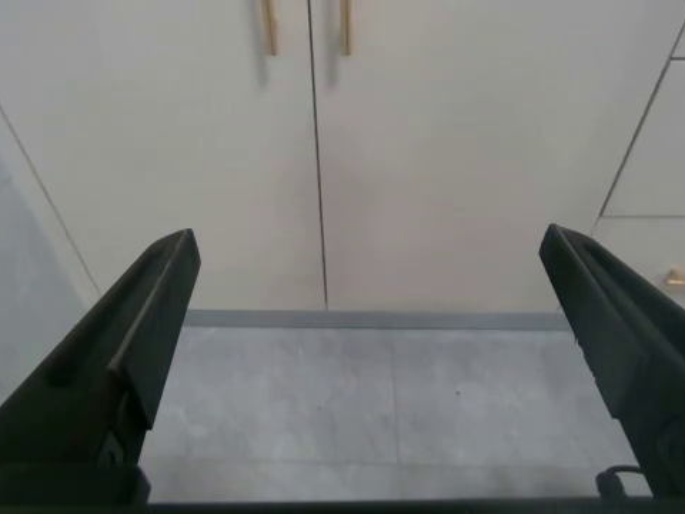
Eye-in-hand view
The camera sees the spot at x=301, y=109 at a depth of 586 millimetres.
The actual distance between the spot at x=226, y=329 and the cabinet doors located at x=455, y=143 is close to 590 millimetres.
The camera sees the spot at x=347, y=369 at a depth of 876 millimetres.
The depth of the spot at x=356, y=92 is 569 millimetres.
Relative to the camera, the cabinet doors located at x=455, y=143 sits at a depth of 613 millimetres.
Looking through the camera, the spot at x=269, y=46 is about 527 millimetres away.
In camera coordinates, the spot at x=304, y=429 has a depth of 786 millimetres.
